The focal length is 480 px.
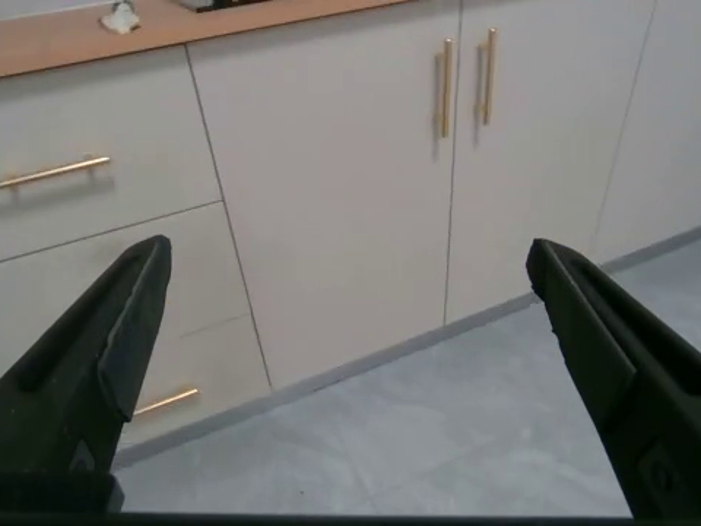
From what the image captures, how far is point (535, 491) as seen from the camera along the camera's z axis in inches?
35.05

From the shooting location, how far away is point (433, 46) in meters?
0.734

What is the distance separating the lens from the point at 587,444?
953 mm

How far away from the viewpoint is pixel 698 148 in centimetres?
122.4

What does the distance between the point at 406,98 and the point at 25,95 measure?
0.529 m

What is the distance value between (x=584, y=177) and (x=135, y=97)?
937mm

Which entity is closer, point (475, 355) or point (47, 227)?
point (47, 227)

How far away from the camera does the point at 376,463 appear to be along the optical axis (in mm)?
945

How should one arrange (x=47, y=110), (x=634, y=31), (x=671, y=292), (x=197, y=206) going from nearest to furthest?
(x=47, y=110)
(x=197, y=206)
(x=634, y=31)
(x=671, y=292)

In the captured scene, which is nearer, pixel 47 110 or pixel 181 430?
pixel 47 110

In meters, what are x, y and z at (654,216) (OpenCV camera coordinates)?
(0.805, -0.123, 1.323)

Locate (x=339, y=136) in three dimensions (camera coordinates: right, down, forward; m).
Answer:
(-0.019, -0.198, 0.749)

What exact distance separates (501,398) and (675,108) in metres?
0.742

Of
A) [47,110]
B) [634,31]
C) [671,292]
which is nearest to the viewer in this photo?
[47,110]

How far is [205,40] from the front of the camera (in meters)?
0.583

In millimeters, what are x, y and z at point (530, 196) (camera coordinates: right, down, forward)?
(380, -141, 1043)

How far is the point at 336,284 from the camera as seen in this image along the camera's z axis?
36.26 inches

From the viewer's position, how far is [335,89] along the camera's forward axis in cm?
70.1

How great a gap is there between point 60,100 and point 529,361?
3.398 feet

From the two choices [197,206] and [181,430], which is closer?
[197,206]

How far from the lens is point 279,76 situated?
65.3 cm

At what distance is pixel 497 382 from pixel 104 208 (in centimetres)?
86.7

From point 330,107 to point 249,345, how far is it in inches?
18.14
